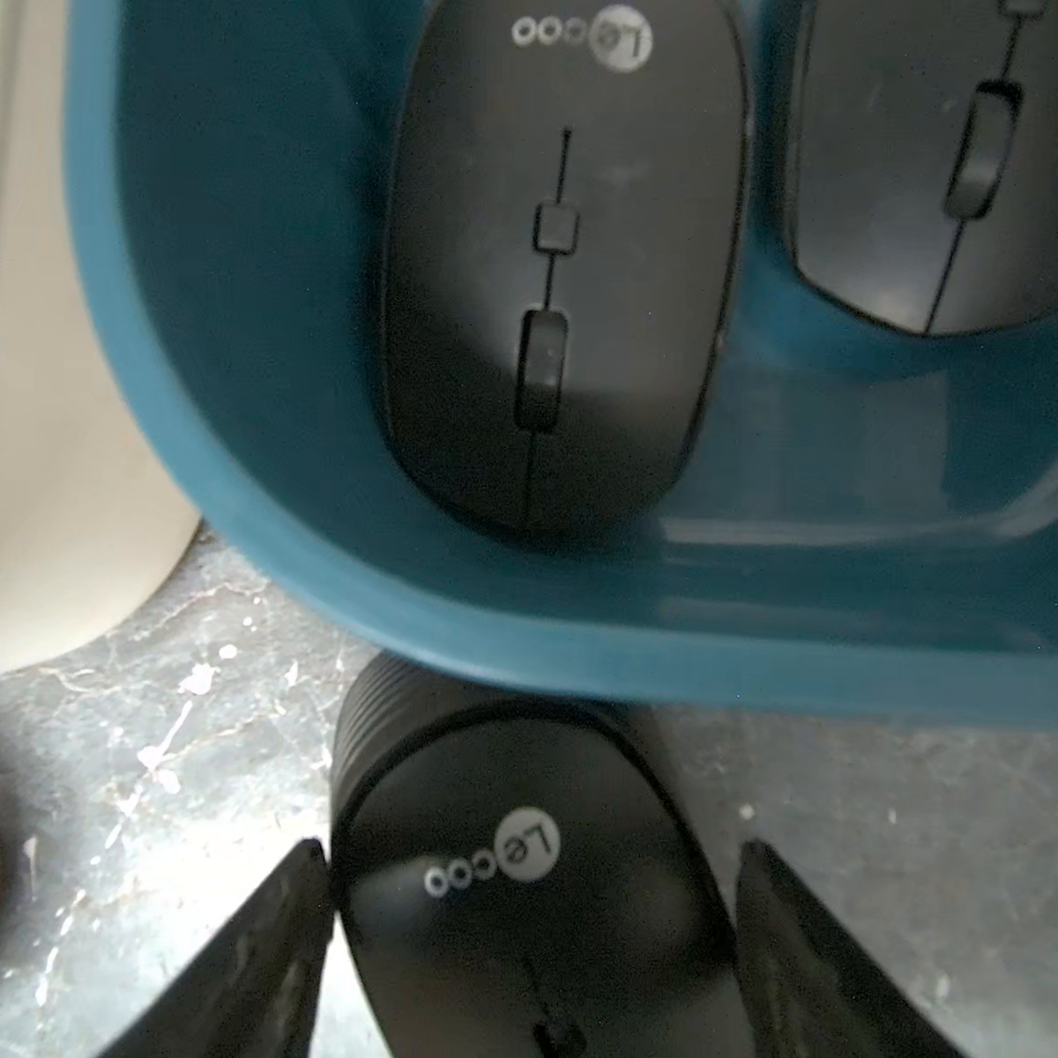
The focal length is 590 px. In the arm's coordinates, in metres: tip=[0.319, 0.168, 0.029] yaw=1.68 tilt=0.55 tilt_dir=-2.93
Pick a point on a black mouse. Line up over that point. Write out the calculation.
Black mouse: pixel (575, 119)
Where the gripper would land: (544, 867)
Offset right in the picture: about 0.006 m
Offset up in the picture: about 0.106 m
Picture right, in the arm's axes = (cos(yaw), sin(yaw)) = (cos(1.68), sin(1.68)) = (-0.109, 0.994)
Picture up, in the arm's axes = (-sin(yaw), cos(yaw)) = (-0.994, -0.109)
Move = offset right * picture right + offset up * picture up = 0.006 * (-0.109, 0.994) + 0.106 * (-0.994, -0.109) = (-0.106, -0.006) m
New position = tip + move = (0.319, 0.168) + (-0.106, -0.006) = (0.213, 0.162) m
Length of the move = sqrt((-0.106)^2 + (-0.006)^2) = 0.106 m
Lined up already (within 0.02 m)? 0.106 >= 0.02, so no
